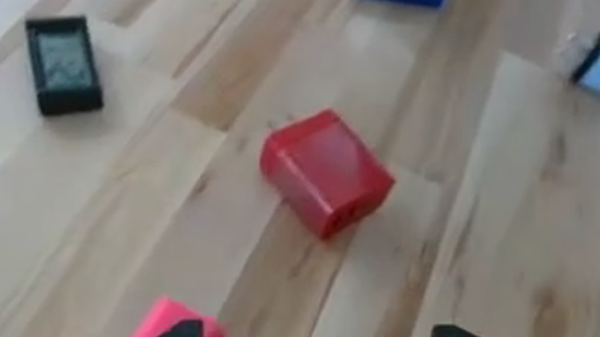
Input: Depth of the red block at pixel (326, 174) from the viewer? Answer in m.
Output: 0.305 m.
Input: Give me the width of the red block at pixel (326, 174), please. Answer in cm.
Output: Approximately 6.2 cm.
